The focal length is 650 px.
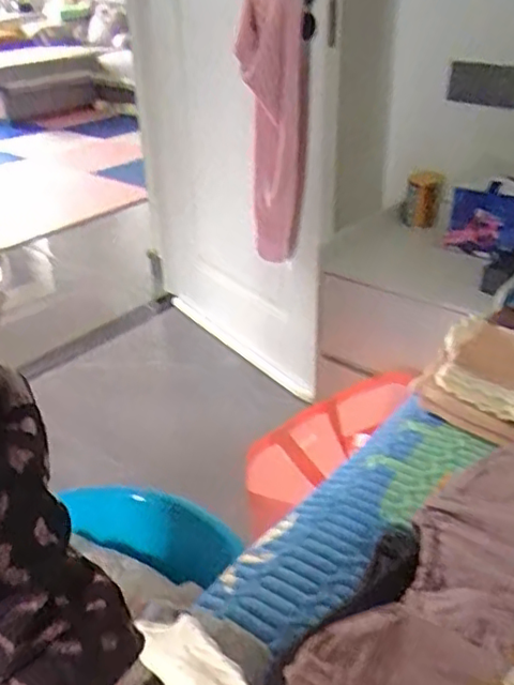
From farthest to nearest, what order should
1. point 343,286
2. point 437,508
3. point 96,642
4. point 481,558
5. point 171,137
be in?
point 171,137, point 343,286, point 437,508, point 481,558, point 96,642

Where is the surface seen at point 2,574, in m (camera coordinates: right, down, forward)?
(-0.118, 0.108, 0.297)

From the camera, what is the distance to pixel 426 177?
1406 mm

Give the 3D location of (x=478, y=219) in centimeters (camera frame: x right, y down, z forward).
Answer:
(45.4, -25.2, 133.7)

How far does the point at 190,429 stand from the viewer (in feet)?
6.204

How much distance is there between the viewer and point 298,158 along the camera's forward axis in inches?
52.57

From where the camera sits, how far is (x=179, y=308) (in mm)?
2093

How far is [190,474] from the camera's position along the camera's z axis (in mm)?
1856

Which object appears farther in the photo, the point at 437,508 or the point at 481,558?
the point at 437,508

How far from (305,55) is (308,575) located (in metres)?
0.980

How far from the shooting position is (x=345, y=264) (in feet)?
4.658

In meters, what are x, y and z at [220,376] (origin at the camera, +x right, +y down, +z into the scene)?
(-0.109, 0.100, 1.903)

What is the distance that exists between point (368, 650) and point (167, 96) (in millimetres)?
1582

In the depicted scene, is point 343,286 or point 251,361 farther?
point 251,361

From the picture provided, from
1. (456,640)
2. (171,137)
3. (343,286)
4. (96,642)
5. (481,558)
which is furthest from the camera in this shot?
(171,137)

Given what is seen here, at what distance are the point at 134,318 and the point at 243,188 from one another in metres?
0.799

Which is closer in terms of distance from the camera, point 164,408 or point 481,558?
point 481,558

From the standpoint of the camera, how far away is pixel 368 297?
134.4 cm

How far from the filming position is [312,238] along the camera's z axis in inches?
57.25

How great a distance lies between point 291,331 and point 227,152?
1.502 ft

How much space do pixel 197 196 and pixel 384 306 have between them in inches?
27.00

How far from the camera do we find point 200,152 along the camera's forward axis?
1.639 m
